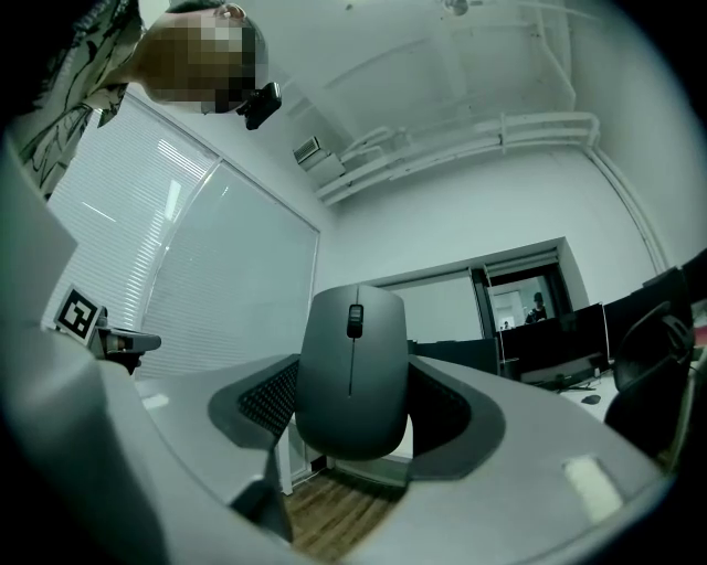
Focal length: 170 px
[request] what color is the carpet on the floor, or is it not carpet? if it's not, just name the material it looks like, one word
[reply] Wood
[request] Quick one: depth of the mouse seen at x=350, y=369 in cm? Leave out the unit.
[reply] 8.7
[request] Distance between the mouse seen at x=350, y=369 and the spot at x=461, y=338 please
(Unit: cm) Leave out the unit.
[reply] 138.3
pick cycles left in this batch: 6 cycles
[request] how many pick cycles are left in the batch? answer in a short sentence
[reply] There are 6 cycles left in the batch.
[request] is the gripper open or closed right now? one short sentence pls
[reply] It's partly open, with its jaws on either side of a computer mouse.
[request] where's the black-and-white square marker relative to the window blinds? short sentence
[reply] The marker is in front of the blinds, near their lower left.
